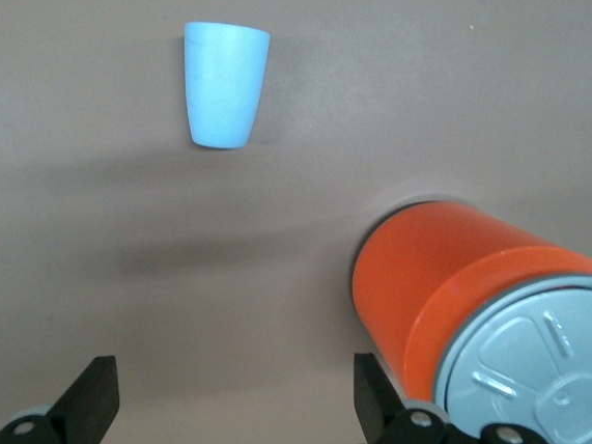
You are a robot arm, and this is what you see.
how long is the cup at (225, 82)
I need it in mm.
~109 mm
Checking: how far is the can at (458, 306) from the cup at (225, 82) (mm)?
~260 mm
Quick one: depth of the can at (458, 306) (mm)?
~274 mm
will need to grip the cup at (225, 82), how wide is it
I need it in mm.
~71 mm
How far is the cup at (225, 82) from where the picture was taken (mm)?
~356 mm
